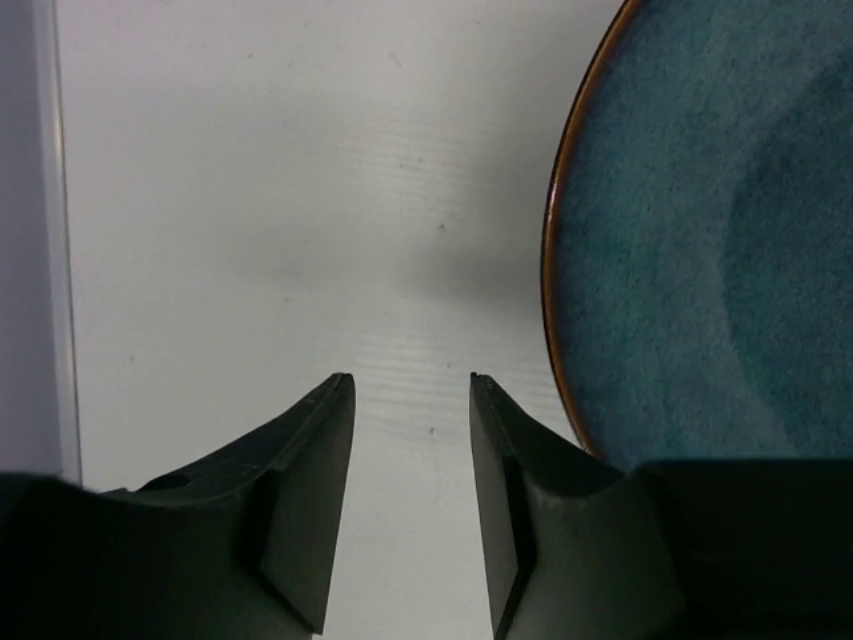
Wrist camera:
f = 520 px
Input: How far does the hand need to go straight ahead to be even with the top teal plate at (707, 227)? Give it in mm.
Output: 22
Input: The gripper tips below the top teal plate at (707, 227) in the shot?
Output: yes
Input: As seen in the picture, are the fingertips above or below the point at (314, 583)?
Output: above
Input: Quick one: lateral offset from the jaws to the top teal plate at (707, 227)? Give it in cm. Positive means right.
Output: 7.7
